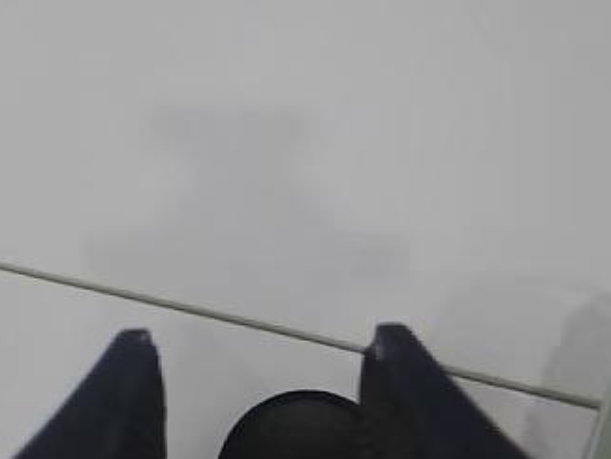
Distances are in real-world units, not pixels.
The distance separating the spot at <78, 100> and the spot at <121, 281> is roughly 6.2 inches.
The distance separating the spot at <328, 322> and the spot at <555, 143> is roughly 7.8 inches.
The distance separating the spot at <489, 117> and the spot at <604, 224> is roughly 4.2 inches.
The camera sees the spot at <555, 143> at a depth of 24.5 inches.
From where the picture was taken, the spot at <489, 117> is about 25.0 inches away.
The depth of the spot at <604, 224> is 23.2 inches.
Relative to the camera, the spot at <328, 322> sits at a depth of 22.3 inches.
